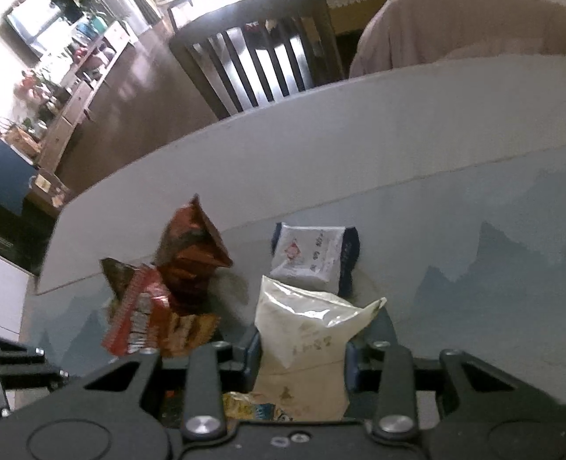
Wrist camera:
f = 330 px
* **farther target (point (245, 235), point (169, 133)):** point (169, 133)
* **nearer of point (343, 95) and point (440, 208):** point (440, 208)
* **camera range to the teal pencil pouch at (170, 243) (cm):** Can't see any teal pencil pouch.
* **estimated depth of the table at (484, 201) (cm):** 25.7
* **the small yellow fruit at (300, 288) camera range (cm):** Not in the image.
* **white pouch pixel:** (308, 324)
